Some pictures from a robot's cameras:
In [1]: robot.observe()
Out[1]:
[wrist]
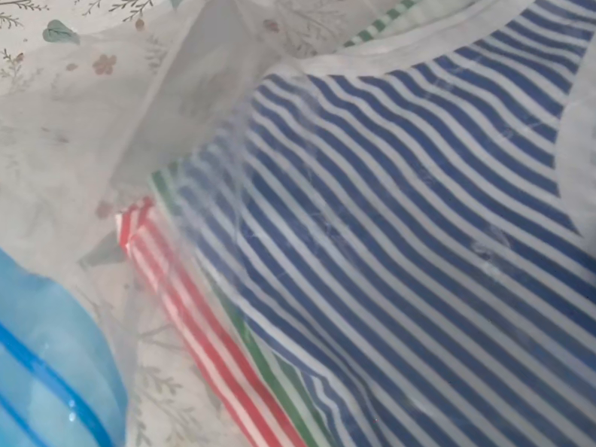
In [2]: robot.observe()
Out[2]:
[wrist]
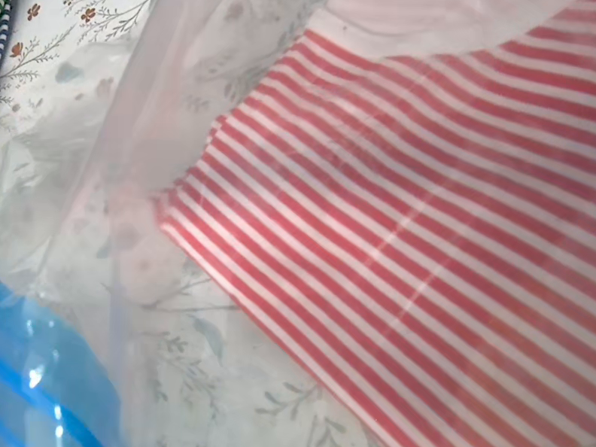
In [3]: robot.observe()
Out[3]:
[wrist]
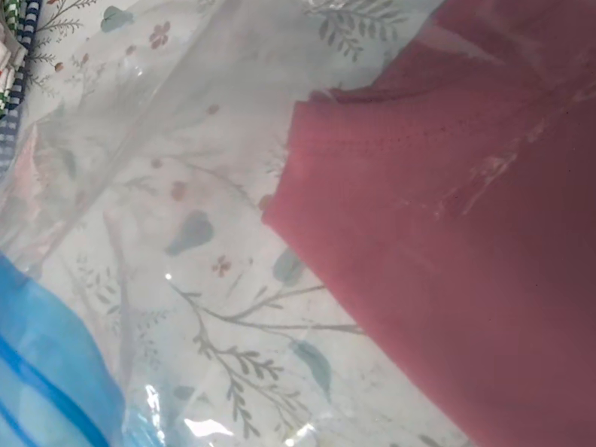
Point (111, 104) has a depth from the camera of 315 mm.
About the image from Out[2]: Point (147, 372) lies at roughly 282 mm from the camera.
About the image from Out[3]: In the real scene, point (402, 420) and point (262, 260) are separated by 84 mm, point to point.
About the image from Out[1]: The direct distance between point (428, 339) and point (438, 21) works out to 148 mm.
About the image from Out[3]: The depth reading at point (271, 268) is 256 mm.
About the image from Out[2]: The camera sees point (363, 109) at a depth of 273 mm.
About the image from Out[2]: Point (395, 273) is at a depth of 250 mm.
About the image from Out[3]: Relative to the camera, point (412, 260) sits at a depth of 231 mm.
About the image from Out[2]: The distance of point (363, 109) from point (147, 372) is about 173 mm.
